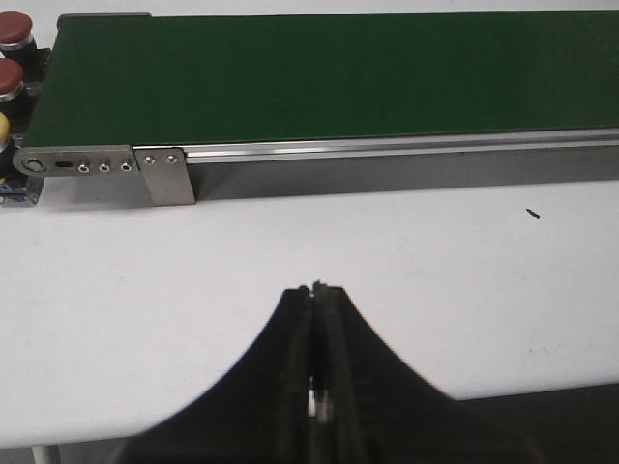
<question>For this image, determine the depth of point <271, 234>. I need it in cm. Return JSON.</question>
<answer>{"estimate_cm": 38.2}</answer>
<question>Give me the range from the camera to point <197, 293>. I need it in cm. Return JSON.</question>
<answer>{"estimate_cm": 35.0}</answer>
<question>Estimate the distance between the camera and point <31, 206>. I need it in cm. Return JSON.</question>
<answer>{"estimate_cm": 38.5}</answer>
<question>I need the actual distance from point <31, 206> to point <471, 286>, not the on-screen one. I need it in cm. Return JSON.</question>
<answer>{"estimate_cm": 35.3}</answer>
<question>In three-dimensional space, how far apart are point <271, 234> and point <397, 281>? I need it in cm. Return JSON.</question>
<answer>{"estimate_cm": 10.6}</answer>
